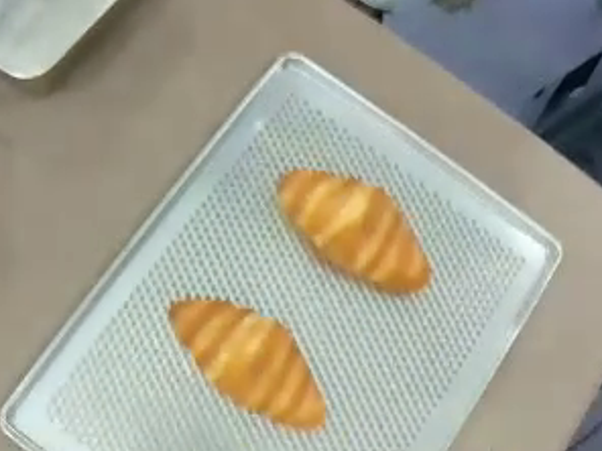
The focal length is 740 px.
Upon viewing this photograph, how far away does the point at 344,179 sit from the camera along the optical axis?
591 millimetres

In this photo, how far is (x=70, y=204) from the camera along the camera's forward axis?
23.43 inches

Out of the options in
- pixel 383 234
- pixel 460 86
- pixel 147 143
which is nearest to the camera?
pixel 383 234

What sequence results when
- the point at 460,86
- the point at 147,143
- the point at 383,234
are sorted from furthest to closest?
1. the point at 460,86
2. the point at 147,143
3. the point at 383,234

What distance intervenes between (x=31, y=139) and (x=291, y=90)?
23.1 centimetres

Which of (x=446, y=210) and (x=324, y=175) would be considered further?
(x=446, y=210)

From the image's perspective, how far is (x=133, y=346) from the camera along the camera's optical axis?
572 millimetres

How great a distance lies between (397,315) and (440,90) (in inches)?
8.48

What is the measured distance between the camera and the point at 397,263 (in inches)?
22.99

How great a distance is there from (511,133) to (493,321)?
0.591ft

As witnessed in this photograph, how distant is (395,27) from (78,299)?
4.293 feet

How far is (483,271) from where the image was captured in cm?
63.0

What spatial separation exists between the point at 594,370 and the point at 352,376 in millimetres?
227

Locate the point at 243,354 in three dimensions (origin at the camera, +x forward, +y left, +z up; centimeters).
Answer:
(53.7, 4.2, -9.5)

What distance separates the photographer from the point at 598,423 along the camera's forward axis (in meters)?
1.528

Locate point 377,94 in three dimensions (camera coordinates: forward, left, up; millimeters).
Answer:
(660, -69, 119)

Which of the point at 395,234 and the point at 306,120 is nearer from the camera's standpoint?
the point at 395,234

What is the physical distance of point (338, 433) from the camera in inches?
22.74

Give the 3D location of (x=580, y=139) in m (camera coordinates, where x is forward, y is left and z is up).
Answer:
(1.340, -0.535, 0.169)

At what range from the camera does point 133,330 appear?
57.5 cm

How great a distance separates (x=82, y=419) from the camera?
1.809 feet

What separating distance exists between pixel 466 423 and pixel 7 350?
38.4 centimetres

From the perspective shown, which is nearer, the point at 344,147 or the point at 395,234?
the point at 395,234
